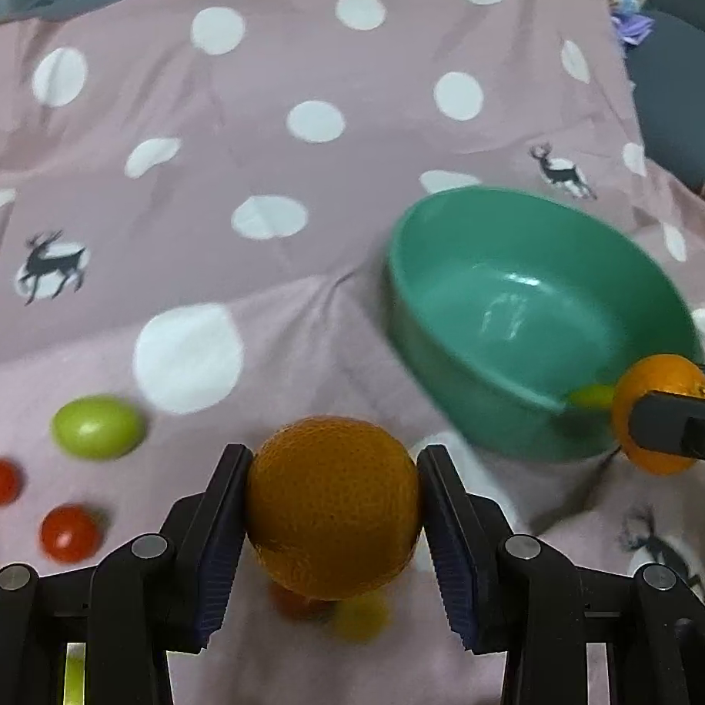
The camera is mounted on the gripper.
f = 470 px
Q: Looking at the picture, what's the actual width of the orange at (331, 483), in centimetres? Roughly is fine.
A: That'd be about 4cm.
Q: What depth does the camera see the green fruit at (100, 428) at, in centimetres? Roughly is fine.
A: Roughly 22cm from the viewpoint.
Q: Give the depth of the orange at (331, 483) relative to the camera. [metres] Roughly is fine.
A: Depth: 0.09m.
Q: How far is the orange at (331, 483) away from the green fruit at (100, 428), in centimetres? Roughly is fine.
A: It comes to 18cm.
